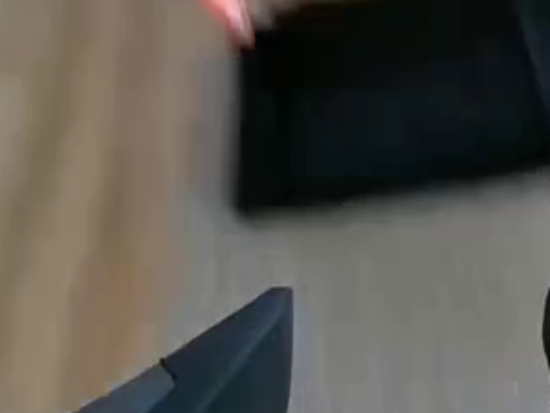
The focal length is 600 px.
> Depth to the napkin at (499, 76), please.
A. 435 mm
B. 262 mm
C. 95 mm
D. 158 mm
B
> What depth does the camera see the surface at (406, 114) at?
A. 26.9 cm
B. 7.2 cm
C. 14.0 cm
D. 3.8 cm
A
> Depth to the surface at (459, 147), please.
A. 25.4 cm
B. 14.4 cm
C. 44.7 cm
A
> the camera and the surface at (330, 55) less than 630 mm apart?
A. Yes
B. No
A
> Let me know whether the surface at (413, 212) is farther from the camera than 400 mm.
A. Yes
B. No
B
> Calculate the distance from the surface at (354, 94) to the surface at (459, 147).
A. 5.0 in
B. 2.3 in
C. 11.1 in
B
